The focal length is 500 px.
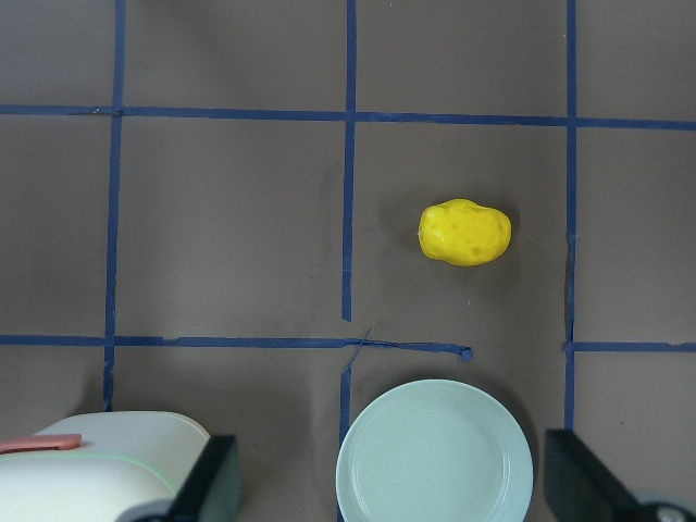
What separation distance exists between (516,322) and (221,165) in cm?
33.9

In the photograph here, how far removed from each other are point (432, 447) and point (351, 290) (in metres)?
0.176

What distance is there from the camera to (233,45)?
19.97 inches

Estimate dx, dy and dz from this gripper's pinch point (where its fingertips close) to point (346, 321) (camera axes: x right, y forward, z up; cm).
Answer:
(-1.9, 35.0, -0.5)

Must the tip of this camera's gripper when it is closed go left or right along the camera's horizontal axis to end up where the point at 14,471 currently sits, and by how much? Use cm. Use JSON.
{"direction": "left", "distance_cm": 24.4}

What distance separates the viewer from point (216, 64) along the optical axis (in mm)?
507

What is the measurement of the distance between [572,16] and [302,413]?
49.4 cm

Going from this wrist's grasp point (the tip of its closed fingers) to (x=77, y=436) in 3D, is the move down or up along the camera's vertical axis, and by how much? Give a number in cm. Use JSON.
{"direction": "down", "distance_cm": 7.4}

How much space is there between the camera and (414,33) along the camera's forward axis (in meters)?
0.513

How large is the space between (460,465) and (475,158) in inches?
12.27

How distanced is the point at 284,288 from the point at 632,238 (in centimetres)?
36.2

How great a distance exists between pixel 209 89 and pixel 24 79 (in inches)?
7.28

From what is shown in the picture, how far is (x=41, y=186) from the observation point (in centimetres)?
50.2

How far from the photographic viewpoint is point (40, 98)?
0.501 meters

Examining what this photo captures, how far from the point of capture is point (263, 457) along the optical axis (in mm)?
505

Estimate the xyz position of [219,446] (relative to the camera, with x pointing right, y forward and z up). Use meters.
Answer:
(-0.037, 0.136, -0.051)

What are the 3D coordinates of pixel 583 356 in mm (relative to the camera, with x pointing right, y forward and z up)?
(235, 516, -101)

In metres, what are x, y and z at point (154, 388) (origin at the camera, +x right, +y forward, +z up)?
(-0.200, 0.503, -0.131)

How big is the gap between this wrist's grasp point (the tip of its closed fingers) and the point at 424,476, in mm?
384

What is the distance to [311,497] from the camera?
507 millimetres

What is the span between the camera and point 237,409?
50.5 cm

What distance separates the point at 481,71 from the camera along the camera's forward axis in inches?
20.28
